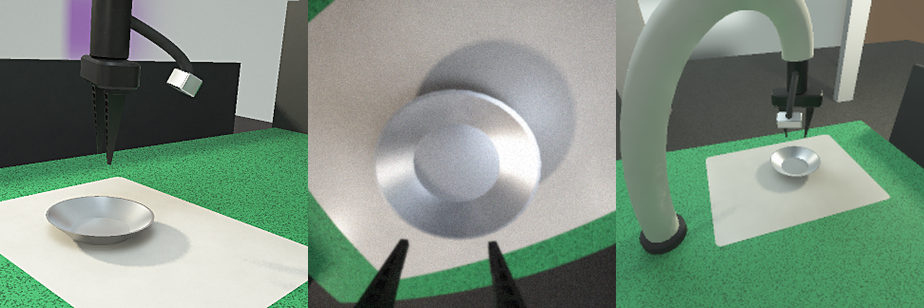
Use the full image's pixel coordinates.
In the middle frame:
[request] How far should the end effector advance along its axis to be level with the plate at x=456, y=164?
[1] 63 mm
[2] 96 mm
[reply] [2] 96 mm
